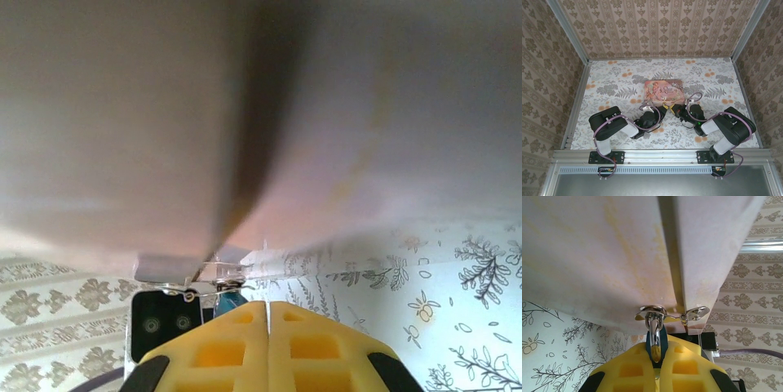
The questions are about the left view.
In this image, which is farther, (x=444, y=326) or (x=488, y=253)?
(x=444, y=326)

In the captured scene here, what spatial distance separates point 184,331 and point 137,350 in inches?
1.08

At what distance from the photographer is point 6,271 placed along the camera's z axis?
660mm

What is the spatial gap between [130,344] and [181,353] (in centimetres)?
13.3

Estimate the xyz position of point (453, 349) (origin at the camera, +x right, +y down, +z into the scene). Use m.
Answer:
(0.074, 0.060, 0.123)

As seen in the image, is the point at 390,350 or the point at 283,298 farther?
the point at 283,298

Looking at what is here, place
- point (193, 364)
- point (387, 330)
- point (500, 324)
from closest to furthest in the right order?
point (193, 364) → point (500, 324) → point (387, 330)

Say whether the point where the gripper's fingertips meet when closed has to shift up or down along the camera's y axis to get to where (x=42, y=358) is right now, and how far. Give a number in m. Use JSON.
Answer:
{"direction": "down", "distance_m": 0.292}

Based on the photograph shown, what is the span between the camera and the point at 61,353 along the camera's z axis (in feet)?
2.12

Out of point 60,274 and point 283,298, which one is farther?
point 60,274

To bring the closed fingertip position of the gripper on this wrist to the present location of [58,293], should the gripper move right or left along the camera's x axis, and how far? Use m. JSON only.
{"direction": "left", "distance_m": 0.439}

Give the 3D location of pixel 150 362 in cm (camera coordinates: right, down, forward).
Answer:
(-2.2, 3.2, 6.1)

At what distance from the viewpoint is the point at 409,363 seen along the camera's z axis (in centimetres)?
14.9

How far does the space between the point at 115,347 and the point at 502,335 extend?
74.3 cm

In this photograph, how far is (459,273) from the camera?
116 millimetres

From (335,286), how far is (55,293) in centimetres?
68.6

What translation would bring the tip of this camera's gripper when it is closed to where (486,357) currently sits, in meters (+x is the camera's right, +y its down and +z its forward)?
(0.076, 0.020, 0.016)

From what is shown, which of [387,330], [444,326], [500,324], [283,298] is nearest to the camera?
[500,324]

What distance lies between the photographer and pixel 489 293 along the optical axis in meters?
0.10

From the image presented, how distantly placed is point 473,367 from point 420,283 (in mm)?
33

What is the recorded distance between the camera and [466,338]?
4.58 inches

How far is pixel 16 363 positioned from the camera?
0.62 m

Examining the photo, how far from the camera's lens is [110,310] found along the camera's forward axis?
0.69 meters

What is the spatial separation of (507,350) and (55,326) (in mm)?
786

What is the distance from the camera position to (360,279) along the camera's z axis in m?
0.18

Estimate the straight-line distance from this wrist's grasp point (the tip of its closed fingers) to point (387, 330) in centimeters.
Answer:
9.9

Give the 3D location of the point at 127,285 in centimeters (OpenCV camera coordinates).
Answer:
(-30.3, 20.0, 70.6)
